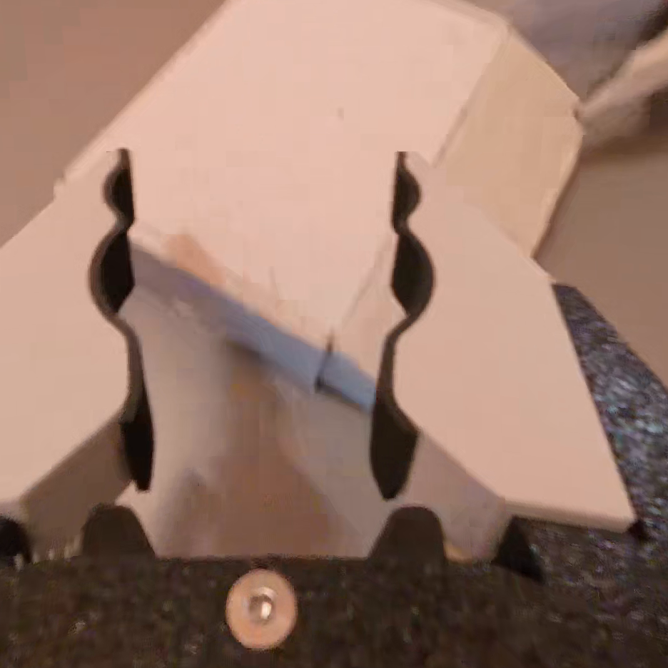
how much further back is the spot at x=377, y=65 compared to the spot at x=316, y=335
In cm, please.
3.3

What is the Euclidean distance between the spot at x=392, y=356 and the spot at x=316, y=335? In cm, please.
8.9

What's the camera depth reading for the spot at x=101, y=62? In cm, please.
25.6

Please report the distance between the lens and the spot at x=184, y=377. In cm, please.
21.7

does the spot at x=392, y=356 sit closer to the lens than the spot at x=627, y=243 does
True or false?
true

